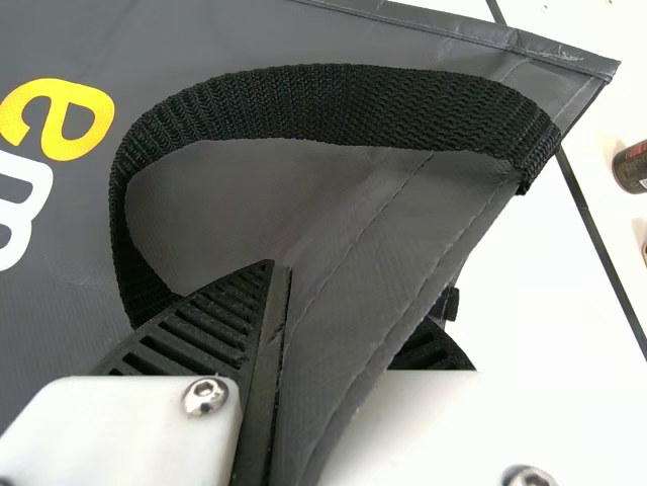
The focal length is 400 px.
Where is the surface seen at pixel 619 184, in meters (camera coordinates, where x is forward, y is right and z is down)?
(0.495, 0.375, -0.066)

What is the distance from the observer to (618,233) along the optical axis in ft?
1.565

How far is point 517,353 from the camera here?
1.312 ft

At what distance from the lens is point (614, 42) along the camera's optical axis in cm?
56.2

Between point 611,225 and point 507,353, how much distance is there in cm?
22.6

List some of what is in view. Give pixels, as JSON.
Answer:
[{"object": "woven black handle", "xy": [335, 100]}]

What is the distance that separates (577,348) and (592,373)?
0.030 m

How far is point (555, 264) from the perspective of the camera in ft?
1.441

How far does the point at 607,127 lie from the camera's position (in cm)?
51.3

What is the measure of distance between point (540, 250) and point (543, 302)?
57 millimetres

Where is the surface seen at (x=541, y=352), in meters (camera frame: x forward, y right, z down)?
(0.409, 0.228, 0.121)

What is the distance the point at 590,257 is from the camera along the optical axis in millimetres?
456

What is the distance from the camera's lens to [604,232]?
0.471m

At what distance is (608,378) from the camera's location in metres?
0.426

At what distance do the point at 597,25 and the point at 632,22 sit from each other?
74 millimetres
